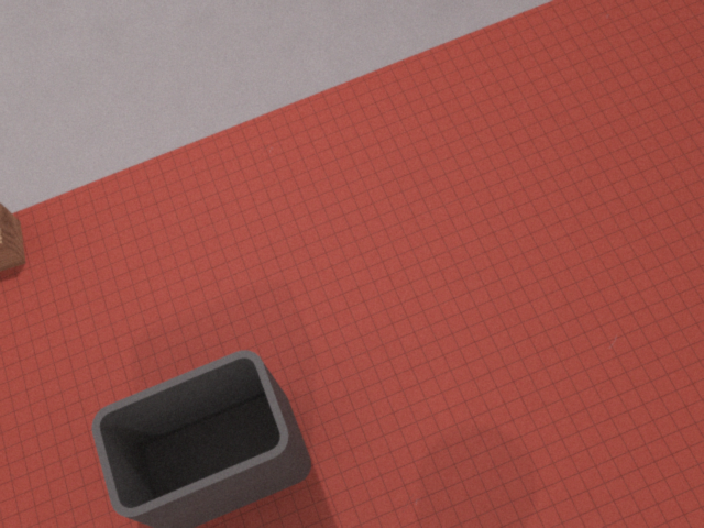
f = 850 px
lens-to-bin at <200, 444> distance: 23.5 in.
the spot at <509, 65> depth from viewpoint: 27.5 in.
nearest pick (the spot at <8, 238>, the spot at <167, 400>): The spot at <167, 400>.
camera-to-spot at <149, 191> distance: 27.1 in.
